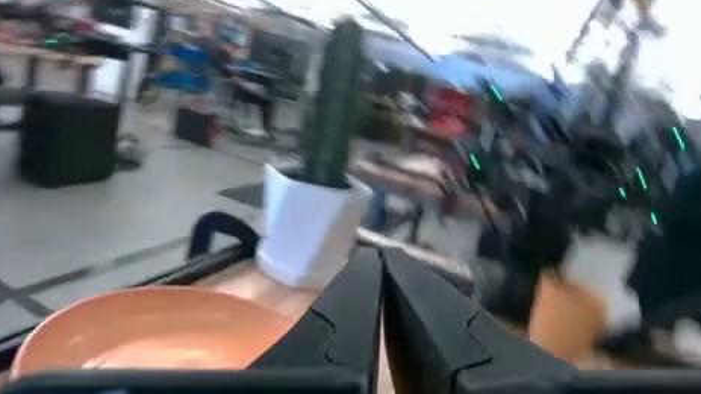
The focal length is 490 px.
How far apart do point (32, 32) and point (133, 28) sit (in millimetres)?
894

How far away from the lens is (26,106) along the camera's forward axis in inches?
123.34

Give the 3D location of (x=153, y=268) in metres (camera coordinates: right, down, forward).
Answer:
(-1.019, 0.371, 2.518)

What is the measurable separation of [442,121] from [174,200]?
8.921 ft

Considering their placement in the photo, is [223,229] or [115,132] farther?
[115,132]

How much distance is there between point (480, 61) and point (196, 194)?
10.058 feet

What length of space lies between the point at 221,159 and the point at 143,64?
130.7 cm

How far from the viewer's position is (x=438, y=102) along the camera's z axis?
5.061m

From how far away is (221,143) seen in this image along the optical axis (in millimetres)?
5598

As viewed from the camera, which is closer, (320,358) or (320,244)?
(320,358)

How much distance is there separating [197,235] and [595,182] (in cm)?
52.6

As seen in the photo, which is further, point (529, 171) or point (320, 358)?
point (529, 171)

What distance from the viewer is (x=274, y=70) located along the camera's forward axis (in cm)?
545.1

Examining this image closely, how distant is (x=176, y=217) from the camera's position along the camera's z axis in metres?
3.324

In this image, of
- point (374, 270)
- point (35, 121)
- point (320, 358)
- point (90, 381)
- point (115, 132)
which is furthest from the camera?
point (115, 132)

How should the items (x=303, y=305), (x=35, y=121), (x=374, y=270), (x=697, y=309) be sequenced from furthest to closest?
(x=35, y=121)
(x=697, y=309)
(x=303, y=305)
(x=374, y=270)

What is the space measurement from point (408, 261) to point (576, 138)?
598 mm

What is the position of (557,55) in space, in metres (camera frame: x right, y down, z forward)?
(1.983, -1.356, 4.688)

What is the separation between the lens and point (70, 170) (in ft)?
10.724

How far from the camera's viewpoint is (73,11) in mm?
3823

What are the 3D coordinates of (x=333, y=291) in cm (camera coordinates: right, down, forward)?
(-0.3, 1.6, 8.2)

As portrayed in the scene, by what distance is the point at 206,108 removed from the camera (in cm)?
548.0

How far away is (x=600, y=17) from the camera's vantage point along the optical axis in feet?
14.177
